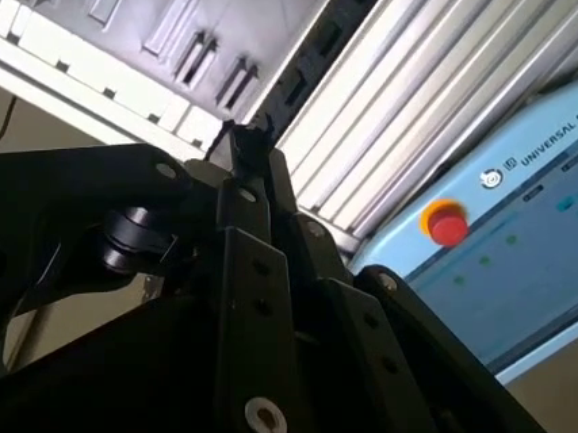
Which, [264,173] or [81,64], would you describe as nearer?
[264,173]

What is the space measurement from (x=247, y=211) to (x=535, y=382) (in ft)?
6.447

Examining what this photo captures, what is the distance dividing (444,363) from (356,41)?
33.7 centimetres

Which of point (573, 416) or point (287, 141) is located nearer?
point (287, 141)

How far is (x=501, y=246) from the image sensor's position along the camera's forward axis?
18.68 inches

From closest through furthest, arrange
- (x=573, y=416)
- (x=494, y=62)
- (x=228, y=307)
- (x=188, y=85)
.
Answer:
(x=228, y=307), (x=188, y=85), (x=494, y=62), (x=573, y=416)

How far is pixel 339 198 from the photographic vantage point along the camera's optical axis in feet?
1.535

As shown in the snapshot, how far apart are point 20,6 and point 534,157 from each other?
1.311ft

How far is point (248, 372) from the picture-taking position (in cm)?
6.9

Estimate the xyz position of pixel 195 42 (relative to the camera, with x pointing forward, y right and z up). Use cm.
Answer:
(37.4, -6.7, 12.5)

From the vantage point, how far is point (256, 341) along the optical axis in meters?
0.076

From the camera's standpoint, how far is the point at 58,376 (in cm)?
6.4

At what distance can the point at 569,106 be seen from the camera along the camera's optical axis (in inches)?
16.11

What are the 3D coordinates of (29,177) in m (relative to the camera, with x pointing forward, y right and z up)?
(0.084, -0.043, 0.006)

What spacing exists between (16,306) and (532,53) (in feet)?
1.428

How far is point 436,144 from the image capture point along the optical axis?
17.68 inches

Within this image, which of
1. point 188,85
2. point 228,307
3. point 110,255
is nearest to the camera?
point 228,307

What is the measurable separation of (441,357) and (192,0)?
0.319 meters

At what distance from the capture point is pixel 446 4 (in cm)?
39.3

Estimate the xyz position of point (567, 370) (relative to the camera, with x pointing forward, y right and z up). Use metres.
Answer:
(1.808, 0.876, -0.484)

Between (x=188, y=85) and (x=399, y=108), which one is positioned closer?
(x=188, y=85)

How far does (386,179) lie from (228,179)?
35.2cm

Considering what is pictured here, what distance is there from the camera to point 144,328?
7.9cm
